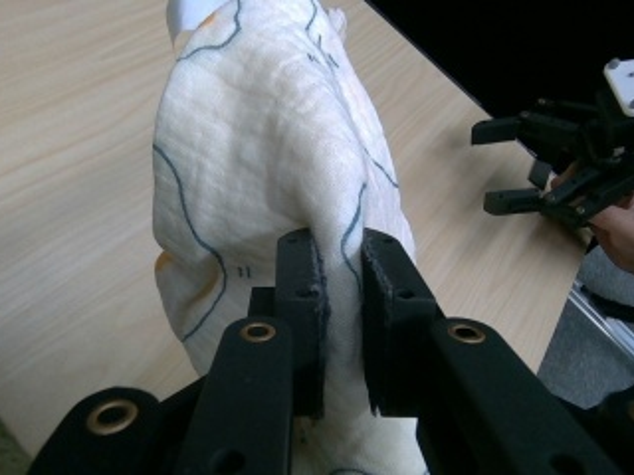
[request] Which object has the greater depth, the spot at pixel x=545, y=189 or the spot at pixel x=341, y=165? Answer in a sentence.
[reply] Depth comparison of the spot at pixel x=545, y=189 and the spot at pixel x=341, y=165: the farther is the spot at pixel x=545, y=189.
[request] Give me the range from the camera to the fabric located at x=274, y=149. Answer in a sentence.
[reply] The camera is separated from the fabric located at x=274, y=149 by 10.2cm.
